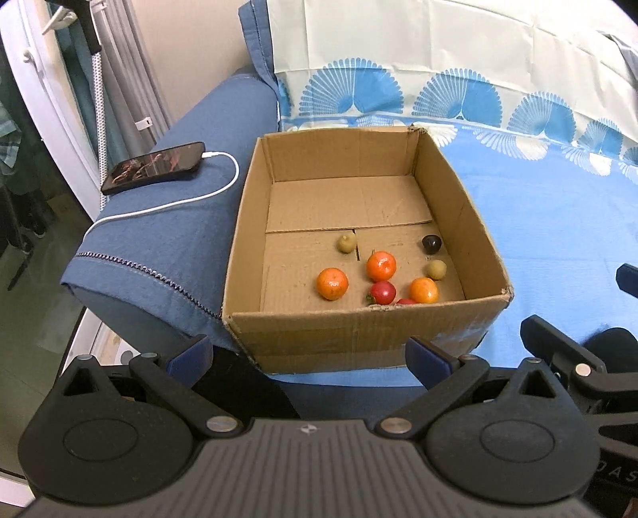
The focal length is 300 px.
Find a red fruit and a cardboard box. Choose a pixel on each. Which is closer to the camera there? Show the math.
Red fruit: at (382, 293), depth ≈ 34.8 cm
Cardboard box: at (359, 339), depth ≈ 28.3 cm
Depths: 28.3 < 34.8
Answer: cardboard box
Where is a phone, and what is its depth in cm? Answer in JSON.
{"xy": [153, 167], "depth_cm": 36.0}
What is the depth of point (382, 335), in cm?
27.8
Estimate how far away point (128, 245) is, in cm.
28.7
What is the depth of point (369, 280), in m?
0.391
